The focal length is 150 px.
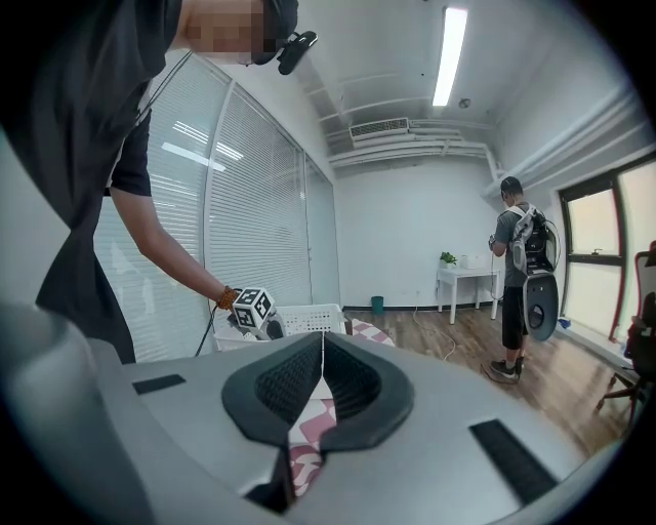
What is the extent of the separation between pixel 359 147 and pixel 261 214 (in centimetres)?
208.4

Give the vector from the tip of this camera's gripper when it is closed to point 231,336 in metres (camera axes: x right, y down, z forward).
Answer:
(-0.277, 0.179, 0.281)

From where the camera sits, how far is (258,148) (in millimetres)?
950

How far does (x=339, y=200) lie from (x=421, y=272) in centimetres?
193.7

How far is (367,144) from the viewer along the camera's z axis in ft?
6.709

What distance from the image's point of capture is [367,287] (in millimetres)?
2716

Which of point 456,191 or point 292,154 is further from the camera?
point 456,191

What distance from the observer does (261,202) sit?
1.014 m

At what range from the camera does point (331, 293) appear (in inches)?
88.93

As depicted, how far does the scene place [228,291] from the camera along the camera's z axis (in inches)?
15.22

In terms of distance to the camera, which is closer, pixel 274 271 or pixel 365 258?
pixel 274 271

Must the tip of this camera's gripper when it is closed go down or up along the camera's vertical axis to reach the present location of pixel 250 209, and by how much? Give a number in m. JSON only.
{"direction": "up", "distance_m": 0.370}

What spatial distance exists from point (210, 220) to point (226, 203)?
0.145 m

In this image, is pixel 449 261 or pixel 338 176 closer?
pixel 449 261

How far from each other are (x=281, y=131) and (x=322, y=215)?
1134 mm

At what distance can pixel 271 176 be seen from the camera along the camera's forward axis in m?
1.097

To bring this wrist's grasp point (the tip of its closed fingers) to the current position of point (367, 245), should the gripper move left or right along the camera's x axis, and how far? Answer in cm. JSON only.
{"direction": "right", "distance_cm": 71.7}

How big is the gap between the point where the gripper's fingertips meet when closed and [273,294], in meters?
1.074

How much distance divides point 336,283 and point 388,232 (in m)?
1.250

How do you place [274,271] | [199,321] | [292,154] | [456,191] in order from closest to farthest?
[199,321] → [274,271] → [292,154] → [456,191]

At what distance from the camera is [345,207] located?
8.955 ft

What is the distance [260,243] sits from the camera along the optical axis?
99.9cm

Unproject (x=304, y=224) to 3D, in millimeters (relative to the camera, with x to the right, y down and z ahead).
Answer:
(-233, -366, 1597)

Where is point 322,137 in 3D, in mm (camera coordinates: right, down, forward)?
(-76, -1967, 2141)

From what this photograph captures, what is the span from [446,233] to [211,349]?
10.314 feet

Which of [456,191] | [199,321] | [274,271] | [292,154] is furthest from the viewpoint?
[456,191]

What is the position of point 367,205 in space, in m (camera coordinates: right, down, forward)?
(0.716, -0.943, 2.614)
